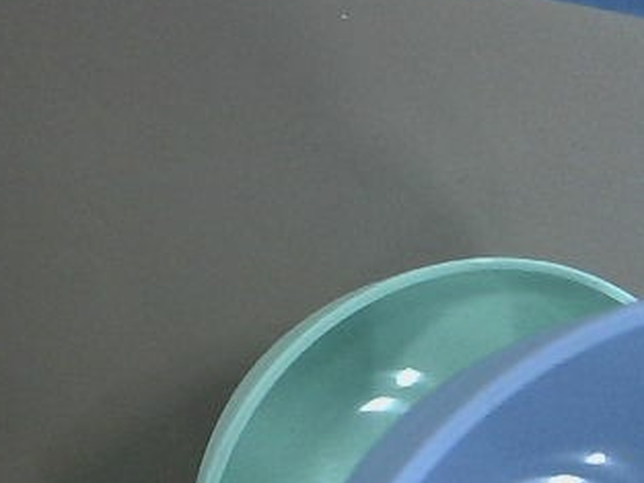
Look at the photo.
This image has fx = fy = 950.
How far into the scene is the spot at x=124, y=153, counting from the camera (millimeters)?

272

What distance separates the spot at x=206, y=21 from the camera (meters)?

0.278

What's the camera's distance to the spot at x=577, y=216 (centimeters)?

31.9

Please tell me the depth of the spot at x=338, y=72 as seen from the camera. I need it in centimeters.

29.2

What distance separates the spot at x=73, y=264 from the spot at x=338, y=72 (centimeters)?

9.8

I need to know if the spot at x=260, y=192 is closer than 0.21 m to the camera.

no

